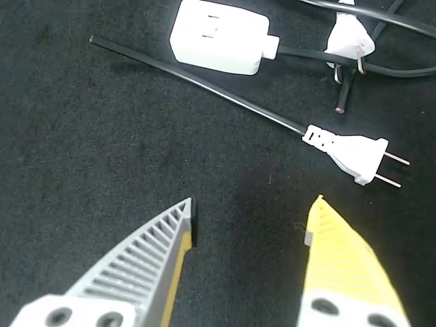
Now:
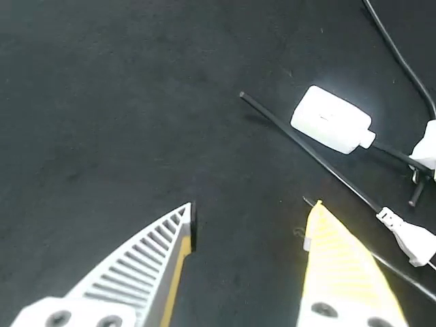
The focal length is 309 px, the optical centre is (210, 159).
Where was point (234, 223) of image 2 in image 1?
[137, 207]
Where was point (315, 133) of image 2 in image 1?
[203, 60]
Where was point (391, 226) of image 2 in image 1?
[322, 146]
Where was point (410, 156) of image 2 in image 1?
[326, 51]
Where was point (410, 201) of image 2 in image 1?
[337, 108]
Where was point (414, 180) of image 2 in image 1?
[337, 80]
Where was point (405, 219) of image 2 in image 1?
[337, 132]
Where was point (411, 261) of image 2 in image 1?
[356, 180]
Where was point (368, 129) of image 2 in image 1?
[268, 33]
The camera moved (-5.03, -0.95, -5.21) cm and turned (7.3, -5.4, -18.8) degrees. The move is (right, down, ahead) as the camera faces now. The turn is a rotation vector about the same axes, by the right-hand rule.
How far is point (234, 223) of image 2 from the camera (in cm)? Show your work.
Match in image 1: (137, 207)
Lens distortion: small
Without the rotation = (137, 207) rotated by (-7.3, 5.4, 18.8) degrees = (147, 224)
Shift in x = 147 − 234 = -87 px
Pixels from centre = 147 − 210 = -63 px
Depth = (focal length × move right − pixels from centre × move ahead) ÷ shift = (309 × (-5.03) − (-63) × (-5.21)) ÷ (-87) = (-1554.27 − 328.23) ÷ (-87) = -1882.5 ÷ (-87) = 21.6 cm
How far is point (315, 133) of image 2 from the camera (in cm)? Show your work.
Match in image 1: (203, 60)
Lens distortion: small
Without the rotation = (203, 60) rotated by (-7.3, 5.4, 18.8) degrees = (257, 108)
Shift in x = 257 − 315 = -58 px
Pixels from centre = 257 − 210 = 47 px
Depth = (focal length × move right − pixels from centre × move ahead) ÷ shift = (309 × (-5.03) − 47 × (-5.21)) ÷ (-58) = (-1554.27 − (-244.87)) ÷ (-58) = -1309.4 ÷ (-58) = 22.6 cm
